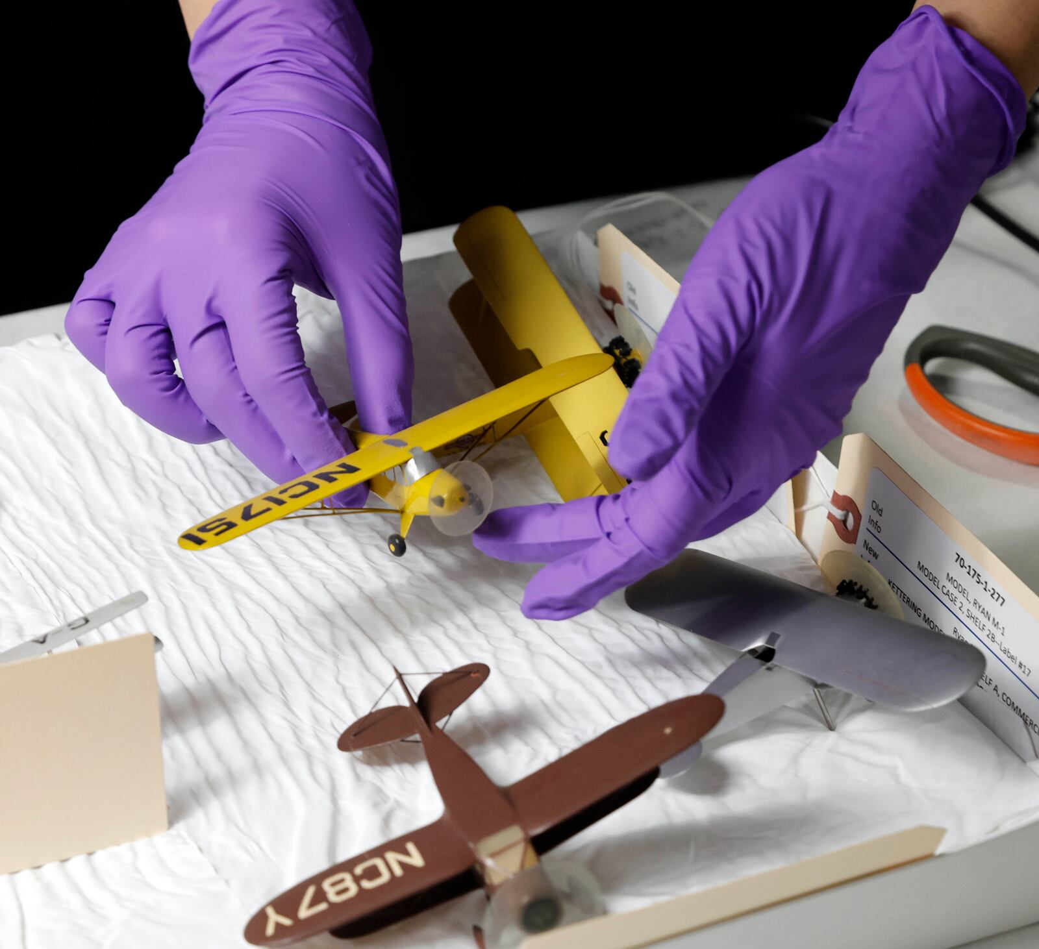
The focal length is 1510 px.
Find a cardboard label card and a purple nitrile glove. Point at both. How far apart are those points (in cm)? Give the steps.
Cardboard label card: at (635, 285), depth ≈ 60.0 cm
Purple nitrile glove: at (782, 318), depth ≈ 45.0 cm
Gap across the image ≈ 4.3 cm
Depth gap = 60.0 - 45.0 = 15.0 cm
Total distance = sqrt(gap across the image^2 + depth gap^2) = sqrt(4.3^2 + 15.0^2) = 15.6 cm
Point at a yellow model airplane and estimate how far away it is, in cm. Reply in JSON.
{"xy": [415, 462], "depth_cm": 48.4}
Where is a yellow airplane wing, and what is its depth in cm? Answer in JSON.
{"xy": [396, 450], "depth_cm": 47.8}
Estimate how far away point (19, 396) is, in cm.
57.5
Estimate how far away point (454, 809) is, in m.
0.405
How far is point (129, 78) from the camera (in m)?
0.612
